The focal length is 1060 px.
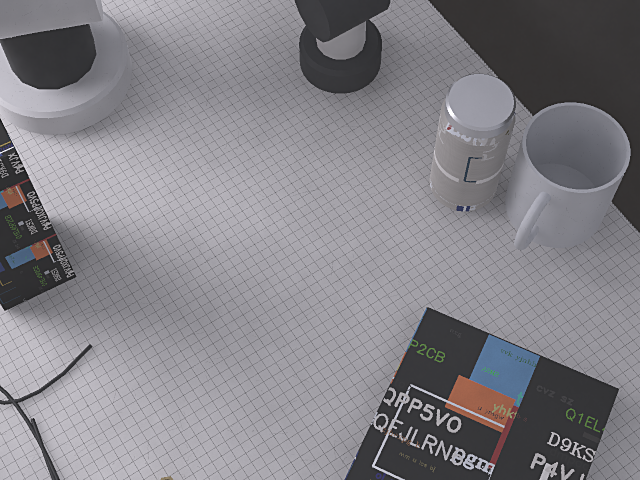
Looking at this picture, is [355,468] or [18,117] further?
[18,117]

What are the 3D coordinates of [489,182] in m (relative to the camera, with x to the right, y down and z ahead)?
(0.146, -0.049, 0.914)

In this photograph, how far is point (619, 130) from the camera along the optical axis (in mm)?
882

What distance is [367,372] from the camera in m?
0.885

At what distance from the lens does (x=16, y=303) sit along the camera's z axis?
35.89 inches

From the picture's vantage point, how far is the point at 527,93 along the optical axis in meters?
1.292

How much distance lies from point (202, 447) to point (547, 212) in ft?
1.131

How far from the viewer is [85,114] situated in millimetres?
980

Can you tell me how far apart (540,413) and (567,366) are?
0.062m

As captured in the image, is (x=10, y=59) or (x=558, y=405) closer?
(x=558, y=405)

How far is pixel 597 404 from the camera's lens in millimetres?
846

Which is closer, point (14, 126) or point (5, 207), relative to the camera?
point (5, 207)

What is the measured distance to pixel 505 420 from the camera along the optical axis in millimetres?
840

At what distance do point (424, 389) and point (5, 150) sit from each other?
0.371 m

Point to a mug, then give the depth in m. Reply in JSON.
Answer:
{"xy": [568, 161], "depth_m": 0.966}

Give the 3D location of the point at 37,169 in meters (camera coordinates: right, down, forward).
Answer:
(-0.260, -0.065, 0.980)

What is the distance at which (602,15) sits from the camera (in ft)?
3.542

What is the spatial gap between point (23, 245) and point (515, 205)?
41.5 cm
